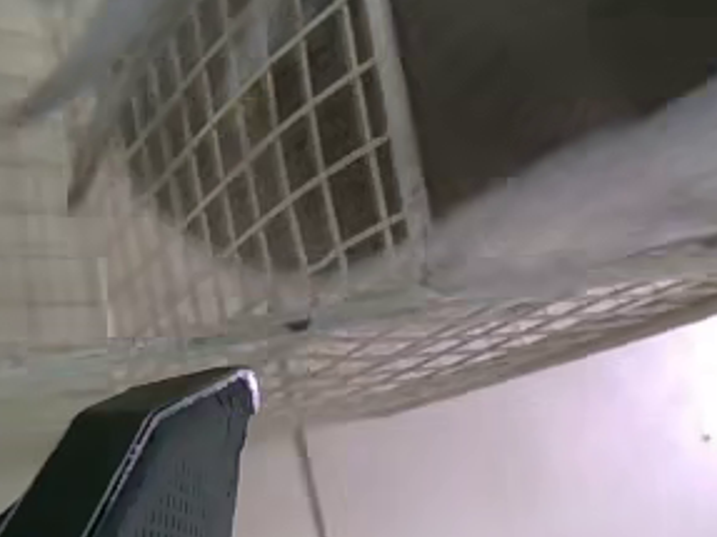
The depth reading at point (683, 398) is 37.5 cm.
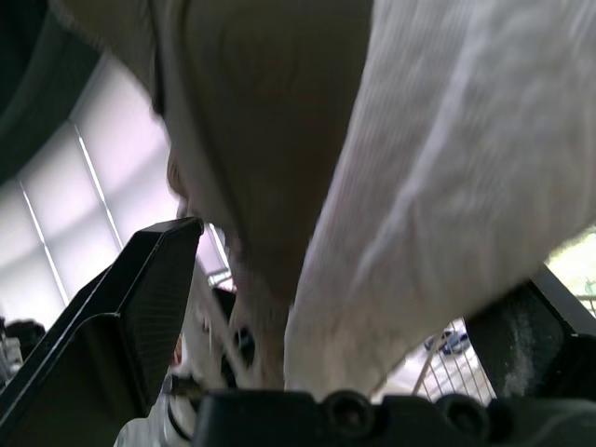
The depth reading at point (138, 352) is 6.7 cm.
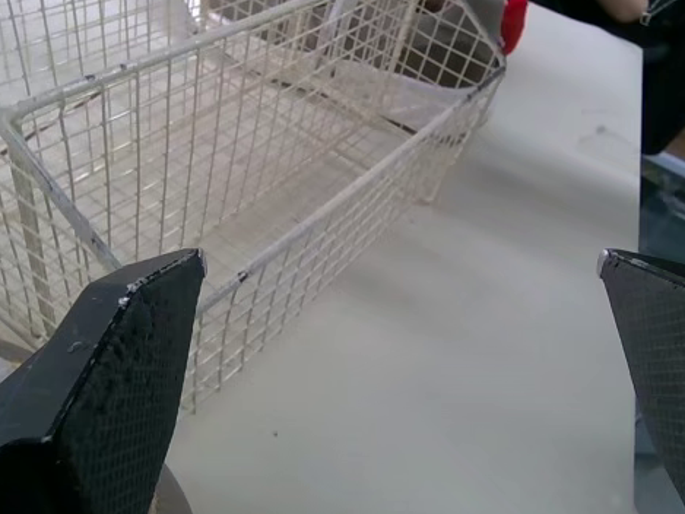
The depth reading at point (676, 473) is 7.8 cm.
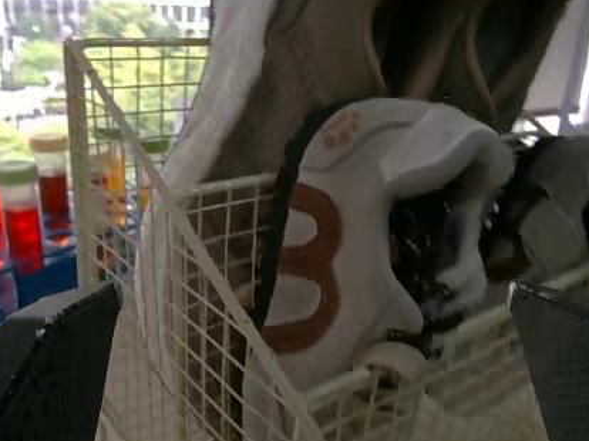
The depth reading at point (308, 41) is 20.8 cm.
